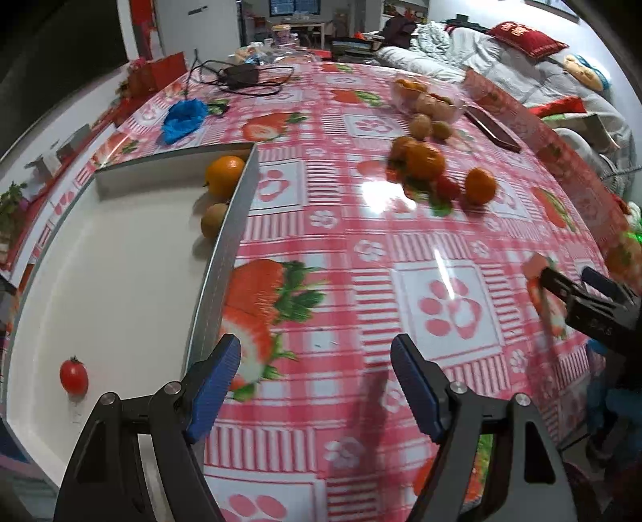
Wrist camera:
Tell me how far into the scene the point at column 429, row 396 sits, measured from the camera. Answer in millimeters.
69 millimeters.

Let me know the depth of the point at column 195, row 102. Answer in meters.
0.261 meters.

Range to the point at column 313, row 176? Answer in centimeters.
20.2 centimeters.

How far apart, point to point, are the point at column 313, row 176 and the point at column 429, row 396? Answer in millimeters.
187 millimeters.

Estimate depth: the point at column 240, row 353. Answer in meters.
0.112 meters.

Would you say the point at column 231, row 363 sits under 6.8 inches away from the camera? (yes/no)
Yes.

